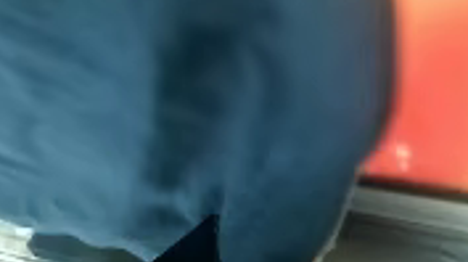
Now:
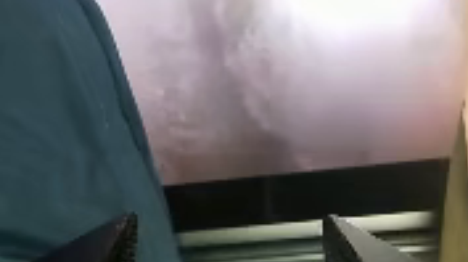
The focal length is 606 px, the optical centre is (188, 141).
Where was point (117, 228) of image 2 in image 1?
on the gripper
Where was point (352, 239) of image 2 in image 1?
on the gripper
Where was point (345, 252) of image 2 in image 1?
on the gripper
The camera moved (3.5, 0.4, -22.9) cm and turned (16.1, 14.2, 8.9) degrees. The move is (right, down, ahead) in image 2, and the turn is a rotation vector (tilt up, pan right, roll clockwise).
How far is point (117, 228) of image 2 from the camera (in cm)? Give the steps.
In image 1: it moves with the camera, so can't triangulate
Depth by eye ~ 15.0 cm
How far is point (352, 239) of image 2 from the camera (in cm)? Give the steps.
In image 1: it moves with the camera, so can't triangulate
Depth by eye ~ 14.4 cm
